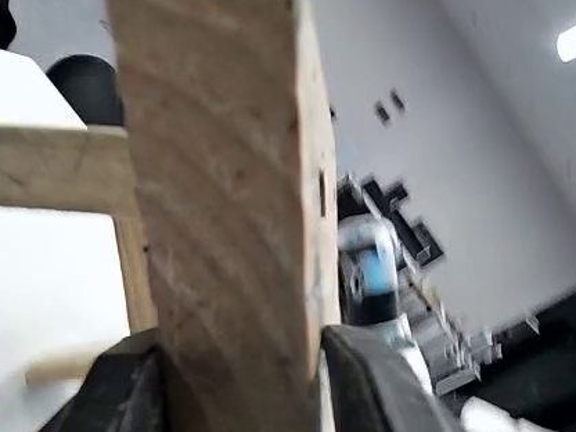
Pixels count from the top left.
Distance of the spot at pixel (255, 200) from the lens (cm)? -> 7.3 cm
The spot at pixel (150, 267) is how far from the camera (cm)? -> 7.3 cm
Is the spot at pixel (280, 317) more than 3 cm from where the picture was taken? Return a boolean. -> true
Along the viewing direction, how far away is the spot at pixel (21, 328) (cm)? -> 31.8 cm
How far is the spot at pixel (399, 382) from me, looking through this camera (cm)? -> 6.6 cm
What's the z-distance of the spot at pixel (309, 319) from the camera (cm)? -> 7.3 cm
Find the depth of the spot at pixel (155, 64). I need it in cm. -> 7.4 cm
